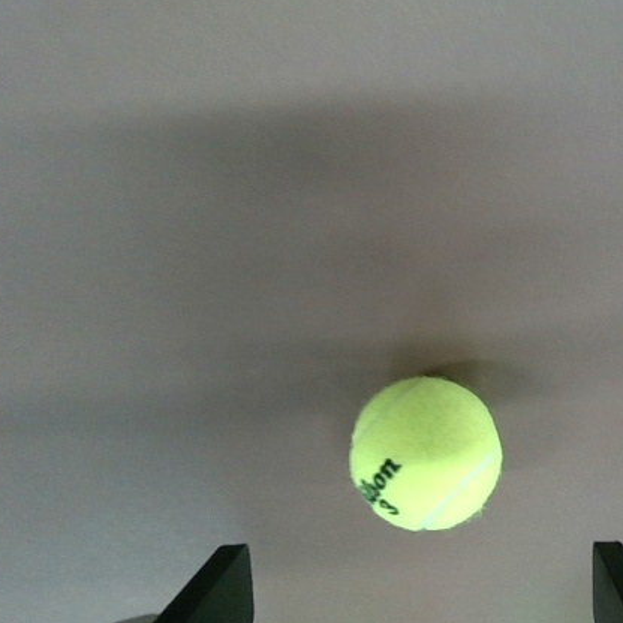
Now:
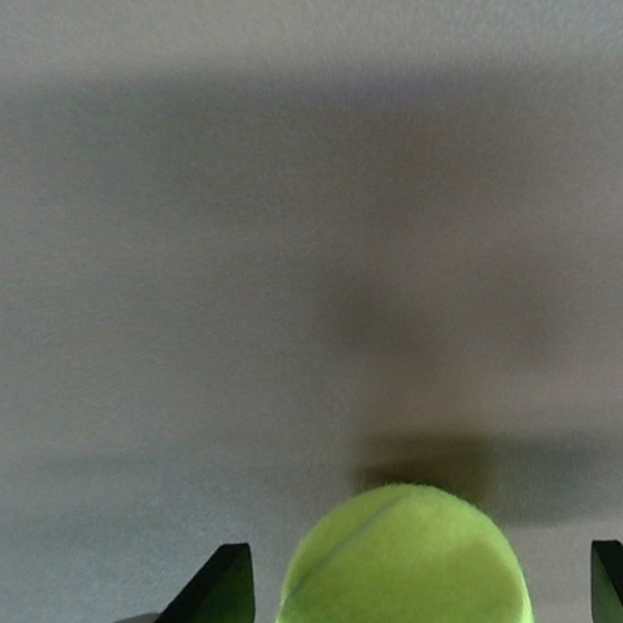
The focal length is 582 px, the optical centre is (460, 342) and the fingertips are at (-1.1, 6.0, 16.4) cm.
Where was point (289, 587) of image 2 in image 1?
[362, 426]
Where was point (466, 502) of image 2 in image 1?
[464, 386]
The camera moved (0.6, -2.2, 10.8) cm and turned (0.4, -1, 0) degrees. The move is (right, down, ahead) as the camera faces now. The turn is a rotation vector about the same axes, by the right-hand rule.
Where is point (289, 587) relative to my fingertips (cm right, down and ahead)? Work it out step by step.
Match in image 1: (362, 426)
Lens distortion: small
Corrected for the turn = (362, 426) rotated by (-0.4, 1, 0) degrees = (372, 430)
Parallax in y = 430 − 587 = -157 px
Pixels from centre = 430 − 342 = 88 px
Depth = (focal length × move down − pixels from centre × move ahead) ÷ parallax = (582 × (-2.2) − 88 × 10.8) ÷ (-157) = (-1280.4 − 950.4) ÷ (-157) = -2230.8 ÷ (-157) = 14.2 cm
Right of the camera = (x − centre x) × depth ÷ focal length = (289 − 460) × 14.2 ÷ 582 = -4.2 cm
Down from the camera = (y − centre y) × depth ÷ focal length = (587 − 342) × 14.2 ÷ 582 = 6.0 cm
Offset = (right, down, depth) − fingertips = (-4.2, 6.0, 14.2) − (-1.1, 6.0, 16.4) = (-3.1, 0.0, -2.2) cm
Would the fingertips close on that exact spot? maybe
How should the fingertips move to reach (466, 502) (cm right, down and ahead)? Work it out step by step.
Match in image 1: (464, 386)
Lens distortion: small
Corrected for the turn = (464, 386) rotated by (-0.4, 1, 0) degrees = (474, 390)
Parallax in y = 390 − 502 = -112 px
Pixels from centre = 390 − 342 = 48 px
Depth = (focal length × move down − pixels from centre × move ahead) ÷ parallax = (582 × (-2.2) − 48 × 10.8) ÷ (-112) = (-1280.4 − 518.4) ÷ (-112) = -1798.8 ÷ (-112) = 16.1 cm
Right of the camera = (x − centre x) × depth ÷ focal length = (466 − 460) × 16.1 ÷ 582 = 0.2 cm
Down from the camera = (y − centre y) × depth ÷ focal length = (502 − 342) × 16.1 ÷ 582 = 4.4 cm
Offset = (right, down, depth) − fingertips = (0.2, 4.4, 16.1) − (-1.1, 6.0, 16.4) = (1.3, -1.6, -0.3) cm
Would the fingertips close on that exact spot? maybe
